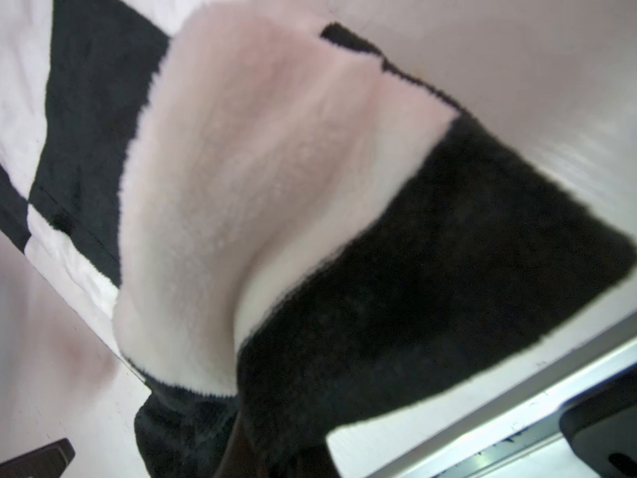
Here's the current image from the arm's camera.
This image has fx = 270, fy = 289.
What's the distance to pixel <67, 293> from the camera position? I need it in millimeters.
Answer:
About 223 mm from the camera.
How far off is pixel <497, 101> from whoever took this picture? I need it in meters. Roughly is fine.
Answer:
Roughly 0.11 m.
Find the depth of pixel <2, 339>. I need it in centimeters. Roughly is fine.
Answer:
29 cm or so.
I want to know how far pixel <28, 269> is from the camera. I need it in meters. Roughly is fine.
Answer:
Pixel <28, 269> sits about 0.24 m away.
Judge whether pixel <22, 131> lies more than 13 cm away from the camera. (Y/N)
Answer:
Y.
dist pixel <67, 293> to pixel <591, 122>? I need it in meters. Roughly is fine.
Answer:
Straight line: 0.36 m.
